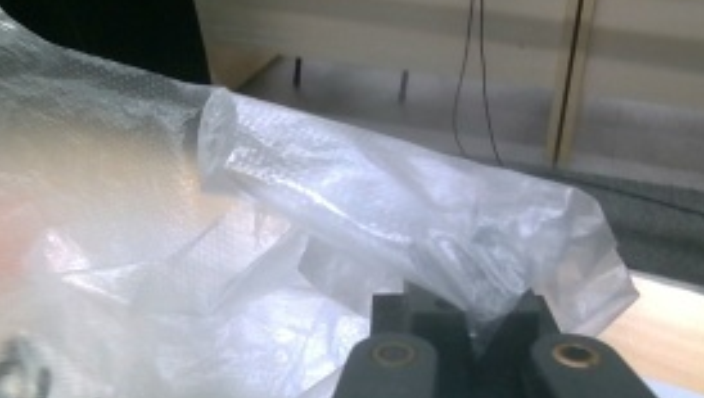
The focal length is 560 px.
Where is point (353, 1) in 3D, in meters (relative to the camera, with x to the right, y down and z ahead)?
(0.008, -0.526, 1.525)

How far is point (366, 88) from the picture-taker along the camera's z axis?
2.047 meters

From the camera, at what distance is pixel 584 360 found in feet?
0.222

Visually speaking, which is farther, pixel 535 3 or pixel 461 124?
pixel 461 124

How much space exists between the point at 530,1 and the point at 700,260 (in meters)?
0.737

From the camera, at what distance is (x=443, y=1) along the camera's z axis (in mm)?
1410

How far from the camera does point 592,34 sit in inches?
51.69

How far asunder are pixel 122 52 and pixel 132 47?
0.092ft

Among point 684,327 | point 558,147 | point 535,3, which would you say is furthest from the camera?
point 558,147

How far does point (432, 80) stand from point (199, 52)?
0.880m

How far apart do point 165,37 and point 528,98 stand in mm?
1116

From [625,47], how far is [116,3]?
1.131m

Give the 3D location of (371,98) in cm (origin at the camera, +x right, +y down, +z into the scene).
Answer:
(7.4, -35.0, 199.2)

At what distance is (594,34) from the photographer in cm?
131.1

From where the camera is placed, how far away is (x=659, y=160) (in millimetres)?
1519

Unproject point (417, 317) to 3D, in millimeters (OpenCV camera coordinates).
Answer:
(10, 17, 81)

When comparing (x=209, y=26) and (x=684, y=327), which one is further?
(x=209, y=26)

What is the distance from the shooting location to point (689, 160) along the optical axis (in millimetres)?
1501

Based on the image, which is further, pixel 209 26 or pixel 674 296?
pixel 209 26

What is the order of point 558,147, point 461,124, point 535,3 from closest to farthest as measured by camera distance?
point 535,3 < point 558,147 < point 461,124

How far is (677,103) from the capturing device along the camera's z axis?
1.316 metres

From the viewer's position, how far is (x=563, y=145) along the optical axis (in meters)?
1.520
